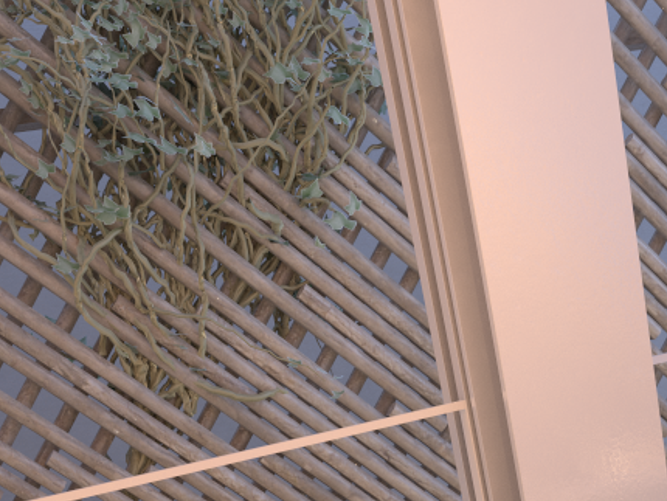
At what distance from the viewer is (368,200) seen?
2.92 metres

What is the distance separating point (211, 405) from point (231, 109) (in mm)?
523

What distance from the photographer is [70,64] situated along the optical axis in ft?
9.53

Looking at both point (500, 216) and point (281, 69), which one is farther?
point (281, 69)

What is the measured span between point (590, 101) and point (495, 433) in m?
0.28

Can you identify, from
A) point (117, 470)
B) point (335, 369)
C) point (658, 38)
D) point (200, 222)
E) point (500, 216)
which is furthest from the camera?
point (335, 369)

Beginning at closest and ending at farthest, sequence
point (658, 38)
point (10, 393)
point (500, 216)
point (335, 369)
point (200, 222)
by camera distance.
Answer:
1. point (500, 216)
2. point (200, 222)
3. point (658, 38)
4. point (10, 393)
5. point (335, 369)

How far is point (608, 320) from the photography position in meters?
1.24

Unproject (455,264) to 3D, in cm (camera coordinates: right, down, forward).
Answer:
(11, 1, 129)

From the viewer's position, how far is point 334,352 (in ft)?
9.53

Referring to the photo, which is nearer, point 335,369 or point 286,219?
point 286,219

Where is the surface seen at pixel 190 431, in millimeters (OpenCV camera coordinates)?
(-291, 328, 2703)

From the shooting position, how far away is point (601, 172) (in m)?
1.25

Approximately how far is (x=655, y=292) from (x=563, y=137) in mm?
1997

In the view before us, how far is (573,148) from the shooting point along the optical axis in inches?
49.2

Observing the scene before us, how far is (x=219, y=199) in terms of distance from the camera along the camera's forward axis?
280cm

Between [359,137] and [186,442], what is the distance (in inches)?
28.4

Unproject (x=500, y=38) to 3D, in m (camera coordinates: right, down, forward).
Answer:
(0.14, -0.16, 1.24)

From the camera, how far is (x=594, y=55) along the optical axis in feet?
4.14

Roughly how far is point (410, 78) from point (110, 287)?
4.88ft

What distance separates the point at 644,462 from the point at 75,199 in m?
1.65

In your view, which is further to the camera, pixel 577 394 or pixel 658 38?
pixel 658 38

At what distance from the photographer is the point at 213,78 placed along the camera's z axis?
283cm
